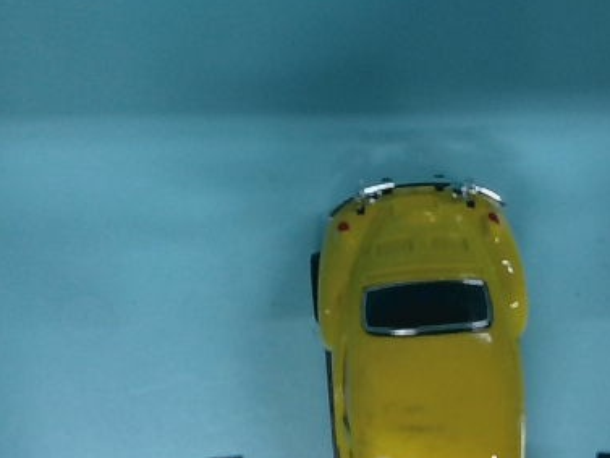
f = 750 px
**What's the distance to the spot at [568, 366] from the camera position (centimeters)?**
The camera is 18.3 centimeters from the spot at [568, 366].

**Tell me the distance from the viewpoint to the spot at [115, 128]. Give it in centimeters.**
That's 18.2 centimeters.

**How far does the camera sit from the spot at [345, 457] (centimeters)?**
Somewhere near 15.7 centimeters.

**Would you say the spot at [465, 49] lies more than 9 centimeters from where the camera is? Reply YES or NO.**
YES

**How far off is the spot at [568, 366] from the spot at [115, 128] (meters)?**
~0.125 meters

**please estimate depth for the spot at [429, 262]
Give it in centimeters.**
15.2 centimeters or so.

